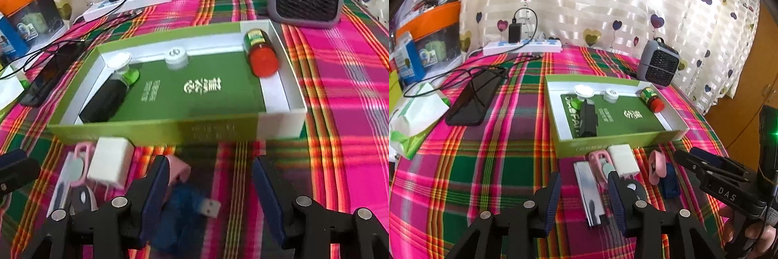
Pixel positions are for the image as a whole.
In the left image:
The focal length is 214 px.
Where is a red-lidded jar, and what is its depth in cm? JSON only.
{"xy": [261, 49], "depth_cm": 20.7}
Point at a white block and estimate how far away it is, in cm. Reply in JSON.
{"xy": [110, 161], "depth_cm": 15.7}
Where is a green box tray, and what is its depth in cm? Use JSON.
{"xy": [155, 130], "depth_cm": 16.4}
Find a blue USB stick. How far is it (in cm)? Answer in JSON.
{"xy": [186, 210], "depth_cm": 13.0}
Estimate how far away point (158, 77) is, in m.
0.25
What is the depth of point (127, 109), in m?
0.22
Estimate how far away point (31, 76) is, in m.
0.33
